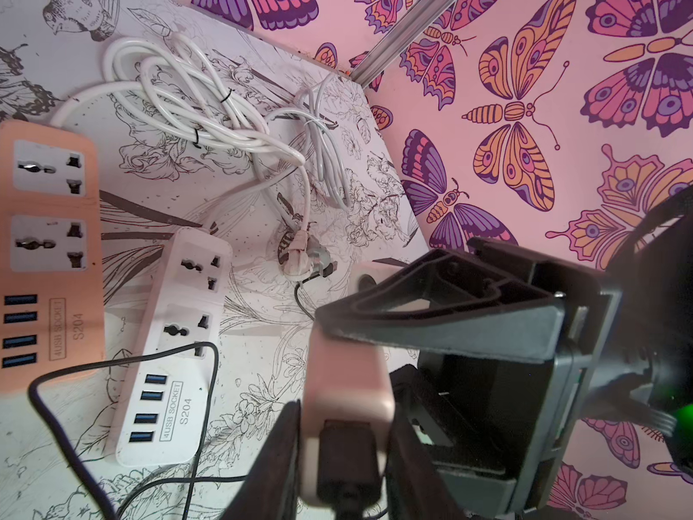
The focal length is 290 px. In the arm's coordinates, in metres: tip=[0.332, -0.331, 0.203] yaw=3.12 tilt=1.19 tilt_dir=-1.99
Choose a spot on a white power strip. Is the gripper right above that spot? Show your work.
White power strip: at (160, 414)
Spot straight below the gripper: (173, 435)
Gap right in the picture ≈ -0.011 m
Gap up in the picture ≈ 0.011 m
Picture right, in the arm's axes = (cos(yaw), sin(yaw)) = (cos(3.12), sin(3.12)) = (-1.000, 0.022)
Picture up, in the arm's axes = (-sin(yaw), cos(yaw)) = (-0.022, -1.000)
Move = gap right · picture right + gap up · picture up = -0.011 · (-1.000, 0.022) + 0.011 · (-0.022, -1.000) = (0.011, -0.011) m
Target = tip + move = (0.332, -0.331) + (0.011, -0.011) = (0.343, -0.342) m
Length of the move = √(0.011² + (-0.011)²) = 0.016 m
Lined up (within 0.02 m)? 0.016 < 0.02, so yes
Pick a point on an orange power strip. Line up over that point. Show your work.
Orange power strip: at (47, 269)
Spot straight below the gripper: (173, 435)
Gap right in the picture ≈ -0.096 m
Gap up in the picture ≈ 0.078 m
Picture right, in the arm's axes = (cos(yaw), sin(yaw)) = (cos(3.12), sin(3.12)) = (-1.000, 0.022)
Picture up, in the arm's axes = (-sin(yaw), cos(yaw)) = (-0.022, -1.000)
Move = gap right · picture right + gap up · picture up = -0.096 · (-1.000, 0.022) + 0.078 · (-0.022, -1.000) = (0.094, -0.080) m
Target = tip + move = (0.332, -0.331) + (0.094, -0.080) = (0.426, -0.411) m
Length of the move = √(0.094² + (-0.080)²) = 0.123 m
Lined up already (within 0.02 m)? 0.123 ≥ 0.02, so no
